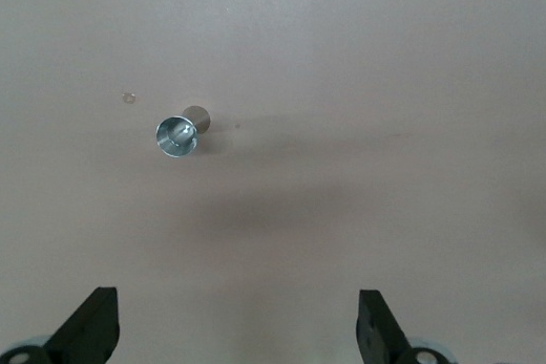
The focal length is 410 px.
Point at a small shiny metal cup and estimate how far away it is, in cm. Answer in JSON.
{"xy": [176, 132], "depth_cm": 47.0}
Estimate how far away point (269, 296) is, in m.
0.637
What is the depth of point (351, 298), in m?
0.637
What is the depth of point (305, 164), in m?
0.589
